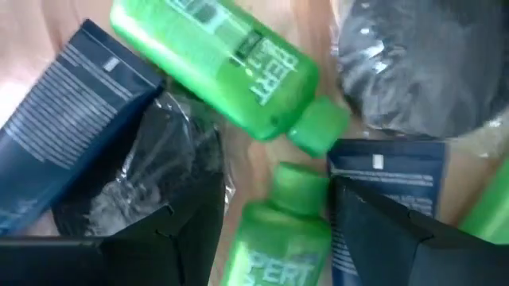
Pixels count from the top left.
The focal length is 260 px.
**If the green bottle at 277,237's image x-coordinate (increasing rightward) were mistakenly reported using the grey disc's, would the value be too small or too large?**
too large

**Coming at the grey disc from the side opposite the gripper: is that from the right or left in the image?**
right

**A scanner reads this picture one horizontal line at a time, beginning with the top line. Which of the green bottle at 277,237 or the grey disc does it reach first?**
the grey disc

